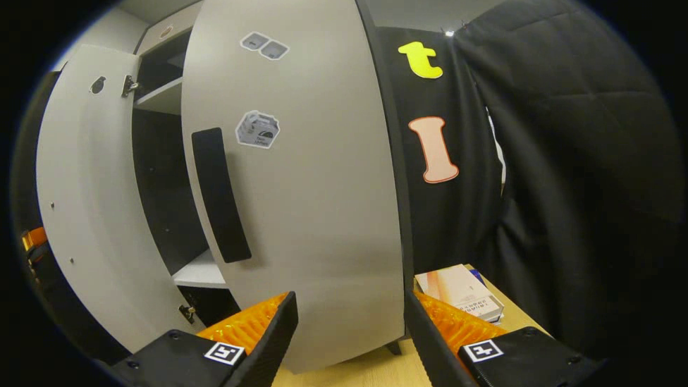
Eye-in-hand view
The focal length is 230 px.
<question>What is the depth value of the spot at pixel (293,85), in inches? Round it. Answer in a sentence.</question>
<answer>The spot at pixel (293,85) has a depth from the camera of 9 inches.</answer>
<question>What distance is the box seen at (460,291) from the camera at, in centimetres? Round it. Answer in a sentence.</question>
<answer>From where the picture was taken, the box seen at (460,291) is about 49 centimetres away.</answer>
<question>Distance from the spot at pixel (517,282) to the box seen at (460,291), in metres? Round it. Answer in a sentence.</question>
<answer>A string stretched from the box seen at (460,291) to the spot at pixel (517,282) would measure 0.52 metres.</answer>
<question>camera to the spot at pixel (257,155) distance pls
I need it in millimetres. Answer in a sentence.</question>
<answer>The z-distance from the camera to the spot at pixel (257,155) is 231 millimetres.</answer>
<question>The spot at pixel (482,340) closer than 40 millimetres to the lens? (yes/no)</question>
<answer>No.</answer>
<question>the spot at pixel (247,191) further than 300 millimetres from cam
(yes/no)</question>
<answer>No.</answer>
